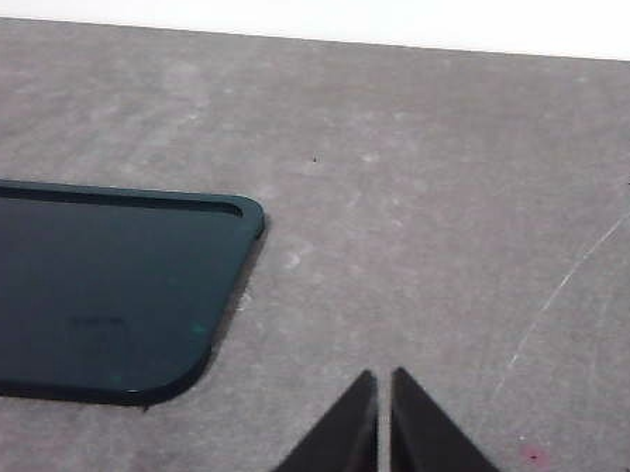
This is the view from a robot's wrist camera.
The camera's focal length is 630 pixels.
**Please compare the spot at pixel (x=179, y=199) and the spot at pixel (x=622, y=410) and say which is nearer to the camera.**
The spot at pixel (x=622, y=410)

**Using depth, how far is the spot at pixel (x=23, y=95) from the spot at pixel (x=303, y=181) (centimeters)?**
Roughly 27.6 cm

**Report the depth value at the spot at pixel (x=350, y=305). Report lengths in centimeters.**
Roughly 32.2 cm

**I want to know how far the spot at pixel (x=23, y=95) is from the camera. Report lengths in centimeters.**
Roughly 55.9 cm

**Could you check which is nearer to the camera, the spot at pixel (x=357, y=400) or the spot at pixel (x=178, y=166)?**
The spot at pixel (x=357, y=400)

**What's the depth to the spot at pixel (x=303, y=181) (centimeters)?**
Roughly 43.4 cm

